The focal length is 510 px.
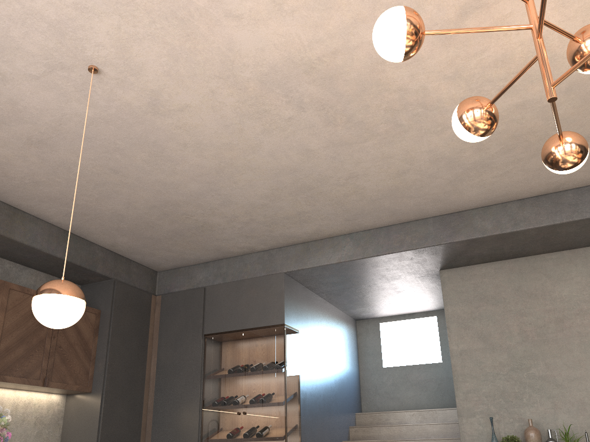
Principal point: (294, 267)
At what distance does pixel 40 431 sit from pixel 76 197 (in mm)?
2354

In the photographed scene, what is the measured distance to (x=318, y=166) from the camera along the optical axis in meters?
4.02

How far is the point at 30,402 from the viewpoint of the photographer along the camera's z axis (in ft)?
16.1

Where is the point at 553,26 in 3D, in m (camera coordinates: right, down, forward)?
(0.98, -0.91, 1.92)

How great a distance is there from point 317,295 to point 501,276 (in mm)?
2122

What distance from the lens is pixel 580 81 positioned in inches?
124

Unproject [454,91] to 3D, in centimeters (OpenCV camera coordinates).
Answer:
(100, -111, 321)

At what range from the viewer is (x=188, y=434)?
5.32m

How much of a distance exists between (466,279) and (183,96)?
3.50 metres

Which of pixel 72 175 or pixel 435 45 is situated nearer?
pixel 435 45

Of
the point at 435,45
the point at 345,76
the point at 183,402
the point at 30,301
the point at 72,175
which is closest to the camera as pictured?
the point at 435,45

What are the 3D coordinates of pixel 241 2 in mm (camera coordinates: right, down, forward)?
(-267, -1328, 2547)

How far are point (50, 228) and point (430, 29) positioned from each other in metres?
3.85

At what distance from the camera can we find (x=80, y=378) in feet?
16.7

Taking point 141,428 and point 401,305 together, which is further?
point 401,305

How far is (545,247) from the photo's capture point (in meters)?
4.92

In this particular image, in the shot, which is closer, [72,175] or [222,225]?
[72,175]

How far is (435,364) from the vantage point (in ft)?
22.4

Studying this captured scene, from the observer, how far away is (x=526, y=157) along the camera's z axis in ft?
13.0

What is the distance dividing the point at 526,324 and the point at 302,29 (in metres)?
3.65

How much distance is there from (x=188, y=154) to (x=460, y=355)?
3291mm

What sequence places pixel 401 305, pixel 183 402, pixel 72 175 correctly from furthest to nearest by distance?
pixel 401 305, pixel 183 402, pixel 72 175

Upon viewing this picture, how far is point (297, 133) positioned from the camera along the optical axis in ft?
11.8
